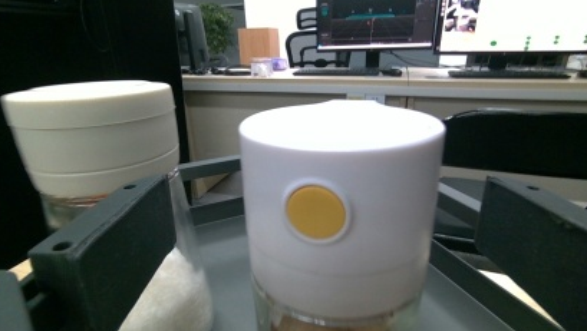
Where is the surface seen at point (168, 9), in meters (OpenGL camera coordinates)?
(-0.527, 0.660, -1.316)

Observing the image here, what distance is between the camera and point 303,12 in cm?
230.3

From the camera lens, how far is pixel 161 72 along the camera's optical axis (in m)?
1.41

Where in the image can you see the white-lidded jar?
[342,209]

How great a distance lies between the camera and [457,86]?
1.28 m

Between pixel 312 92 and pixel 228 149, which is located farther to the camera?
pixel 228 149

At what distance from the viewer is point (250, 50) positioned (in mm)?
3837

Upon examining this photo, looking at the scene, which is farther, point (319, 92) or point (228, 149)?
point (228, 149)

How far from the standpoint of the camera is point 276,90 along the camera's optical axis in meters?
1.58

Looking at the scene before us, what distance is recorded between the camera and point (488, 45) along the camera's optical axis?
1.43 meters

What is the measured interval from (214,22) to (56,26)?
8.963 feet

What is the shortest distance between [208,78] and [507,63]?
1.48m

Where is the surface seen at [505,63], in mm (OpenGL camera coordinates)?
(1013, 486, -1471)

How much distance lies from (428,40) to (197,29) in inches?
53.27

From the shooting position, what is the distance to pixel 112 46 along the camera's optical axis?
4.502ft

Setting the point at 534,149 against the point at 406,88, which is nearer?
the point at 534,149

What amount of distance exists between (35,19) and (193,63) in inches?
31.27

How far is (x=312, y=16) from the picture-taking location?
2.31 meters
